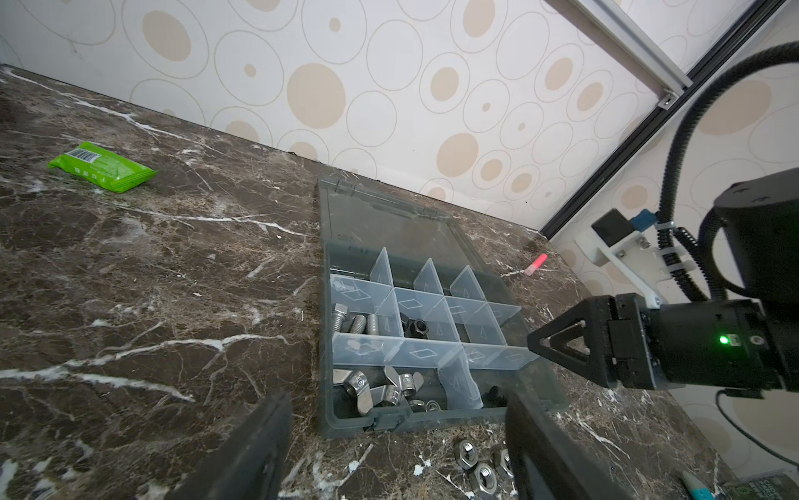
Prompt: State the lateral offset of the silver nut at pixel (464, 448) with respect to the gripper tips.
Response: 7.3cm to the right

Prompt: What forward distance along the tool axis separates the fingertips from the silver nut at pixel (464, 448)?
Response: around 11.3cm

